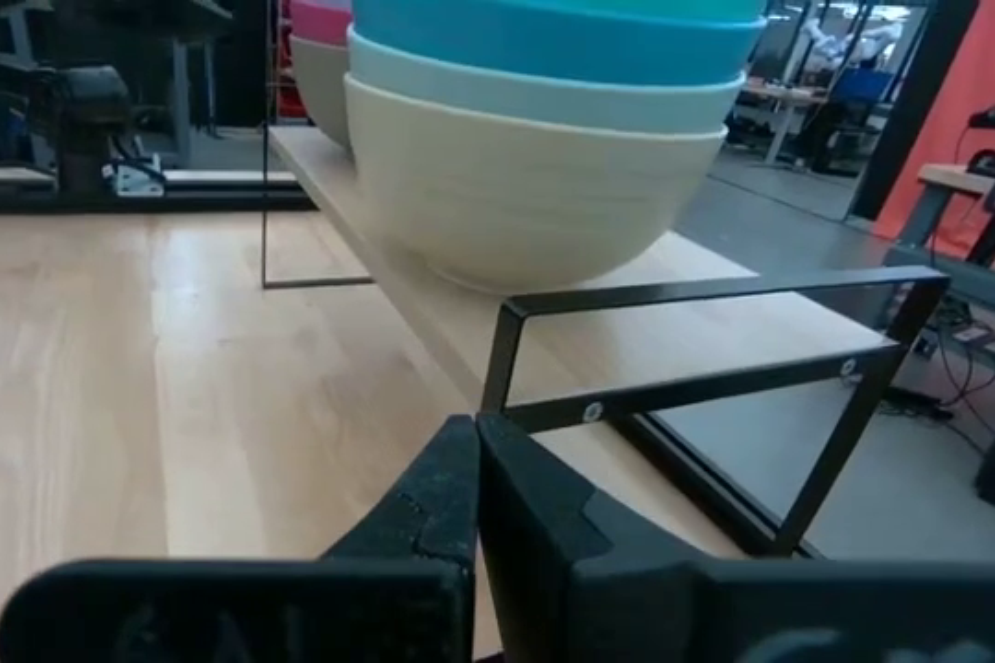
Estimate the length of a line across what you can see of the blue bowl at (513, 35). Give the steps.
True size ≈ 12.7 cm
Opposite edges: (354, 25), (747, 56)
Apparent size = √((747 − 354)² + (56 − 25)²) = 394 px
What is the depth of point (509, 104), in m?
0.18
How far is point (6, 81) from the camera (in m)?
0.65
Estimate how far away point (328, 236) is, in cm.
70.4
